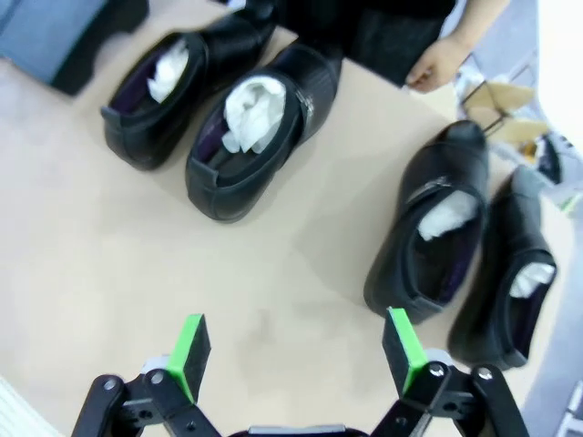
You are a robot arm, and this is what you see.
(1) I want to know how far the spot at (x=88, y=132) is from the spot at (x=234, y=137). (Unit: centimeters) Round it.
Solution: 21 cm
(2) Guess how far the spot at (x=88, y=132) is from the lens. (Unit: centimeters) Round it.
Solution: 34 cm
(3) In this picture, how far from the camera is the spot at (x=54, y=326)? (Unit: centimeters) Round it.
Solution: 29 cm
(4) How far from the spot at (x=101, y=94) is the spot at (x=511, y=412)? (Unit: centimeters) Round it.
Solution: 48 cm
(5) What distance is the spot at (x=511, y=412) from the camera at? (Unit: centimeters) Round it.
Solution: 7 cm
(6) Which one is less deep in the scene, the spot at (x=98, y=401) or the spot at (x=201, y=258)?
Solution: the spot at (x=98, y=401)
(7) I'd like the distance from the camera to the spot at (x=234, y=137). (Unit: centimeters) Round it.
Solution: 29 cm
